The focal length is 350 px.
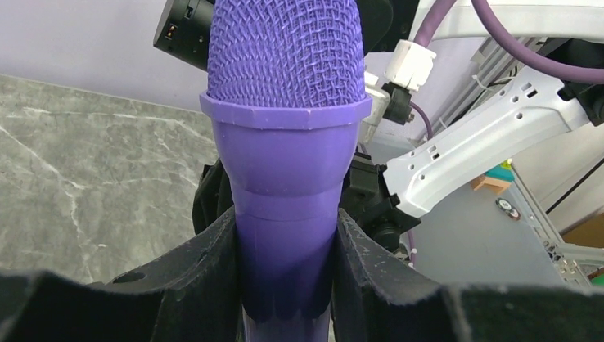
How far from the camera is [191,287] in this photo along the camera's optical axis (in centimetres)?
7.0

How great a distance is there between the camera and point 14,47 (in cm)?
52.2

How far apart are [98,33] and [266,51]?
1.826 ft

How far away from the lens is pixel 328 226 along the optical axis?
0.11m

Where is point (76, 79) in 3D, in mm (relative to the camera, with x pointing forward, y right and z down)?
(574, -367, -149)

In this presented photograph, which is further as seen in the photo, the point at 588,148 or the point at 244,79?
the point at 588,148

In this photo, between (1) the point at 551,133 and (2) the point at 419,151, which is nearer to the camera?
(1) the point at 551,133

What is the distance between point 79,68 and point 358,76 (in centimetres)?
61.0

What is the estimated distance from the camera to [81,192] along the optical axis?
1.443ft

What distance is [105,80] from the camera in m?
0.58

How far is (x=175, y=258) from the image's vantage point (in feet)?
0.29

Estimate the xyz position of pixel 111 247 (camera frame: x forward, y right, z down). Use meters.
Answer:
(0.410, -0.221, 0.089)

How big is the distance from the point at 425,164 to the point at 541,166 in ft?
3.69

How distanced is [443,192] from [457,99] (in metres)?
0.40

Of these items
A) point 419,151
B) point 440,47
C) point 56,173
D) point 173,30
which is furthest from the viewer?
point 440,47

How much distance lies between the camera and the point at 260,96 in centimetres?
8.8

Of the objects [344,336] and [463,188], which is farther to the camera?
[463,188]

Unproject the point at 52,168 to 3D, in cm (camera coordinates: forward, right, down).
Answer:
(44.6, -31.5, -0.3)

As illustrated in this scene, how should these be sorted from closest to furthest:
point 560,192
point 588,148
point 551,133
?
point 551,133 < point 588,148 < point 560,192

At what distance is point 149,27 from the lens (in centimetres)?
53.0

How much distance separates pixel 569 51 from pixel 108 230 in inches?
20.18

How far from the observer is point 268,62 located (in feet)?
0.29

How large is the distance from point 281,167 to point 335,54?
0.03 meters
